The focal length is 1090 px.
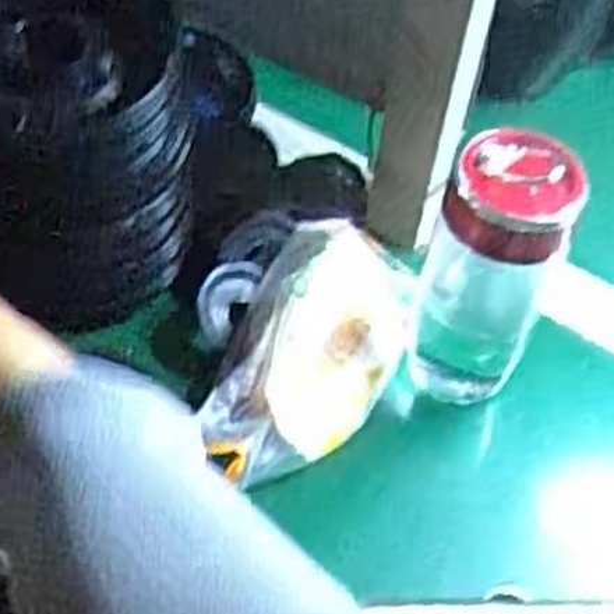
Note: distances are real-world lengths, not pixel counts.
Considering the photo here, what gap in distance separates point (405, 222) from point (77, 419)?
512 millimetres

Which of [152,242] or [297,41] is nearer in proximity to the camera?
[152,242]

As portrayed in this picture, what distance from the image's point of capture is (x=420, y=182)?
69.3cm

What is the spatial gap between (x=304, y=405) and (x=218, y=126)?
0.838 feet

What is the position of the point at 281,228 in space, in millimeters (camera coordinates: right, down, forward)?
(-16, -48, 670)

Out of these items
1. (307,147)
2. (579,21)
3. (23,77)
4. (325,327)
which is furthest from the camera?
(579,21)

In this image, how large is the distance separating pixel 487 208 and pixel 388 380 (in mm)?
148

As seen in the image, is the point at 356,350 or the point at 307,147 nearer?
the point at 356,350

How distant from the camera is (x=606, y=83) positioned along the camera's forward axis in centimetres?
89.7

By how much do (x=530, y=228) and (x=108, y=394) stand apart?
354mm

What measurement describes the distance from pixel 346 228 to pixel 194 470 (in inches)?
17.55

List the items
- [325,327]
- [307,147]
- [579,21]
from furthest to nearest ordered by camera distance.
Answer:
[579,21]
[307,147]
[325,327]

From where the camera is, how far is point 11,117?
1.817ft

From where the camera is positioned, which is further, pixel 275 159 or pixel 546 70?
pixel 546 70

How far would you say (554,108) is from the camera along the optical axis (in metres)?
0.910

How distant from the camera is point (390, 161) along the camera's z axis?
2.300ft

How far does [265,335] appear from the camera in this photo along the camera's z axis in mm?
619

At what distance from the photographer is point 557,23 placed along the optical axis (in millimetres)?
849

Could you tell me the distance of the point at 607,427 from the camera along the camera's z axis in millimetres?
715

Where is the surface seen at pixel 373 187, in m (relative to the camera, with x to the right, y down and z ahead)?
(0.043, -0.078, 0.716)

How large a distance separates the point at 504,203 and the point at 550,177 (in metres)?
0.025

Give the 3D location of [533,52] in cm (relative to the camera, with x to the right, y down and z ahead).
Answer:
(17.9, -20.2, 87.5)

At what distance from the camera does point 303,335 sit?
0.628 m
